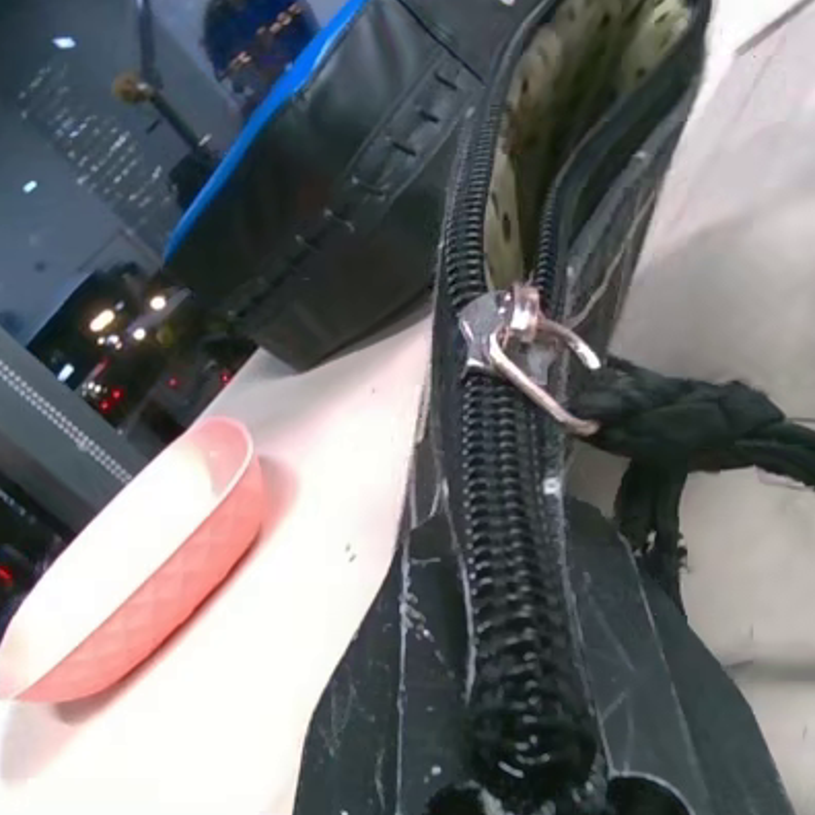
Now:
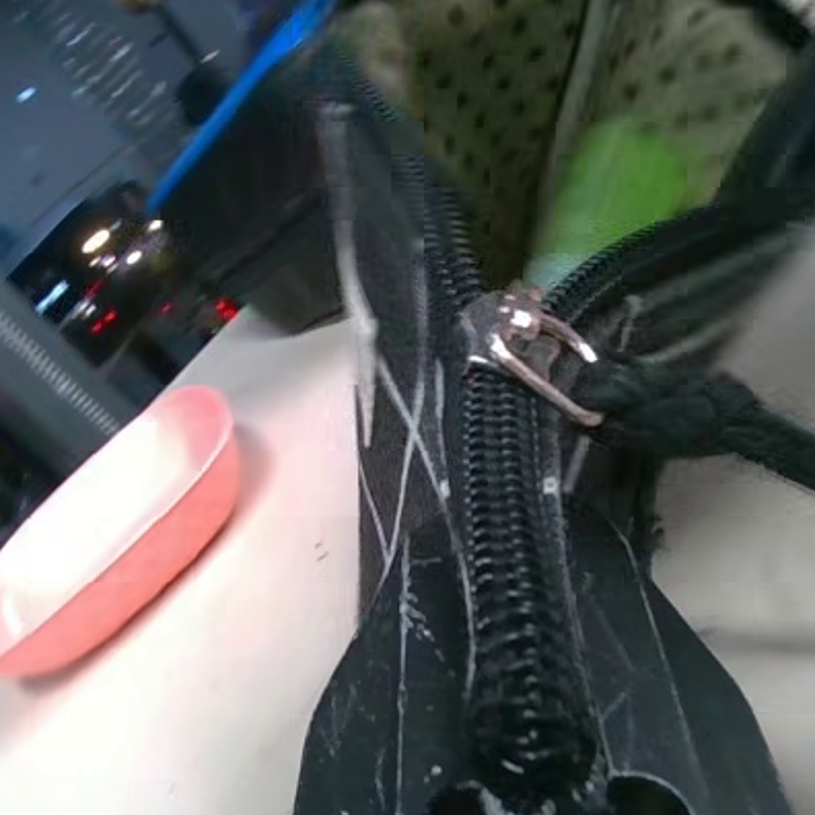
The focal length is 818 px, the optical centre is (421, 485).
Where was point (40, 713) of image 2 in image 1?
[77, 737]
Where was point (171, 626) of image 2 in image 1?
[207, 638]
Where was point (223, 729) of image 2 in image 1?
[268, 716]
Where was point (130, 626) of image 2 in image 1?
[165, 645]
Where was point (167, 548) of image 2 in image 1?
[199, 564]
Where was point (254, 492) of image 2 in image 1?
[279, 510]
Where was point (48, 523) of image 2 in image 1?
[78, 559]
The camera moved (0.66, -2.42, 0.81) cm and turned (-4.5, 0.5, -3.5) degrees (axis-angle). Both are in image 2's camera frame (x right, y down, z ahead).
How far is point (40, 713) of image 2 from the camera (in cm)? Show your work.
In image 1: (77, 737)
Lens distortion: small
Corrected for the turn = (77, 737) rotated by (4.5, -0.5, 3.5) degrees = (63, 648)
Parallax in y = 648 - 713 = -65 px
Pixels from centre = 648 - 485 = 163 px
Depth = (focal length · move down - pixels from centre · move ahead) / parallax = (818 · (-2.42) - 163 · 0.81) / (-65) = (-1979.56 - 132.03) / (-65) = -2111.59 / (-65) = 32.5 cm
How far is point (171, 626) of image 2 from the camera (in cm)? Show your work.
In image 1: (207, 638)
Lens distortion: small
Corrected for the turn = (207, 638) rotated by (4.5, -0.5, 3.5) degrees = (195, 559)
Parallax in y = 559 - 626 = -67 px
Pixels from centre = 559 - 485 = 74 px
Depth = (focal length · move down - pixels from centre · move ahead) / parallax = (818 · (-2.42) - 74 · 0.81) / (-67) = (-1979.56 - 59.94) / (-67) = -2039.5 / (-67) = 30.4 cm
